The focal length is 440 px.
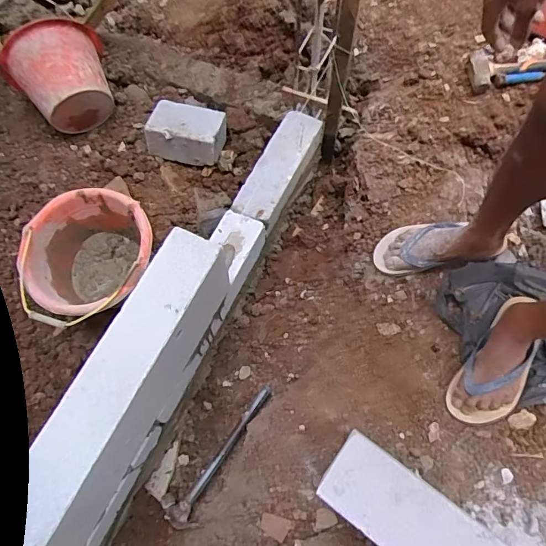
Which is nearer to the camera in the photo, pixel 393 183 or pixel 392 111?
pixel 393 183

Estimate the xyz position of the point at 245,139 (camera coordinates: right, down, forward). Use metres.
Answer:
(-0.085, -0.405, 1.323)

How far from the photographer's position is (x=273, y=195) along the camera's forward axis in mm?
1048

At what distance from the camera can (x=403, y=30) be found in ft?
4.046

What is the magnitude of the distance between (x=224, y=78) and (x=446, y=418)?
3.806 ft

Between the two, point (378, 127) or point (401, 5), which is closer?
point (378, 127)

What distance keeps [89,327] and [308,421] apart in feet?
1.966

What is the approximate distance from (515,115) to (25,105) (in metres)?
1.410

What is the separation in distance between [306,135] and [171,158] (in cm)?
40.9

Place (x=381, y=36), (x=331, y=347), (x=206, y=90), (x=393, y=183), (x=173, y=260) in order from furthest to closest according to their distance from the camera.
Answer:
(x=206, y=90) > (x=381, y=36) > (x=393, y=183) > (x=331, y=347) > (x=173, y=260)

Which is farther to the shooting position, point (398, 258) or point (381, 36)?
point (381, 36)

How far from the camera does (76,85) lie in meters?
1.123

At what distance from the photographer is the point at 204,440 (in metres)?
1.000

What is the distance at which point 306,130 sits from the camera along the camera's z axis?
1.115m

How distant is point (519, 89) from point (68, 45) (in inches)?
45.16

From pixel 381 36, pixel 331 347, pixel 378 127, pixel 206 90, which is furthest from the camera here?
pixel 206 90

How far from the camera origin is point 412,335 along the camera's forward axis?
896 millimetres

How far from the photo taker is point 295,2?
1341mm

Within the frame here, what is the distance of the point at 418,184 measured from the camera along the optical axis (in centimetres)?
100.9

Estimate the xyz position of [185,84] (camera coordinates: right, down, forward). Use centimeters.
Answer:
(-27.7, -59.7, 138.1)

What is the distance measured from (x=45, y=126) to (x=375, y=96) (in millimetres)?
1005

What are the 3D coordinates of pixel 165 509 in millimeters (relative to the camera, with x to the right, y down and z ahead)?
(-229, 504, 929)

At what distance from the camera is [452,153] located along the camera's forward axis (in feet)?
3.368
